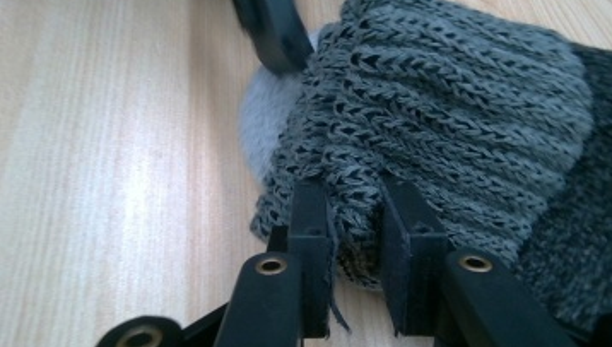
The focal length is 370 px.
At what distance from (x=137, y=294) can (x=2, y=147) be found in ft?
0.25

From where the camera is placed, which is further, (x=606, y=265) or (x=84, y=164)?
(x=84, y=164)

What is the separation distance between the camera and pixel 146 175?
13.9 cm

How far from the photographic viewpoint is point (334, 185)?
94mm

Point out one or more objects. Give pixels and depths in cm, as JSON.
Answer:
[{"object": "ribbed grey cuff", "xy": [438, 103], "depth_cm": 9.5}]

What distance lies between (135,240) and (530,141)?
0.408ft

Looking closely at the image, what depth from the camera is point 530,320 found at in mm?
54

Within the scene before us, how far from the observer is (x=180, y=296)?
12.1 centimetres

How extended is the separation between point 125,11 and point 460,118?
0.527ft

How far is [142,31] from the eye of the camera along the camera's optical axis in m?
0.17

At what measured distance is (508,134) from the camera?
9.3cm

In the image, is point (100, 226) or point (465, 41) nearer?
point (465, 41)

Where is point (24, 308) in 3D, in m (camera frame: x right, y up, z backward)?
(-0.085, -0.041, -0.114)

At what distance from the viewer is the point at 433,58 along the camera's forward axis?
93mm

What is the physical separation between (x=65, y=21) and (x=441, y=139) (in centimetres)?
17.0

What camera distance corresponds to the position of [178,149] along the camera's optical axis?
0.15 m

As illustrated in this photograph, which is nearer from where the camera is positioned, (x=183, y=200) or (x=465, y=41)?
(x=465, y=41)

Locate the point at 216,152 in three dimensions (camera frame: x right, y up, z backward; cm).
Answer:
(-3.5, 0.8, -14.7)
